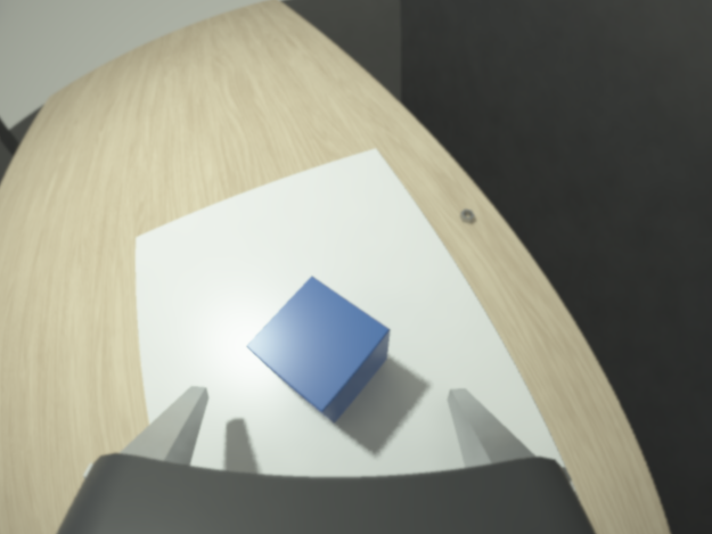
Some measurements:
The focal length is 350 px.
Prompt: What is the distance between the camera and point (x=120, y=306)?
Response: around 22.9 cm

Prompt: whats closer to the camera the nut located at (x=467, y=213) or the box located at (x=368, y=262)
Response: the box

Prompt: depth from camera for the block located at (x=322, y=347)
Response: around 10.9 cm

Prompt: What is the Euclidean distance between the nut located at (x=467, y=213) and the box located at (x=368, y=262)?
Response: around 12.4 cm

Prompt: Does point (x=29, y=199) appear closer to the camera than point (x=187, y=67) in this picture? Reply YES or NO.
Response: YES

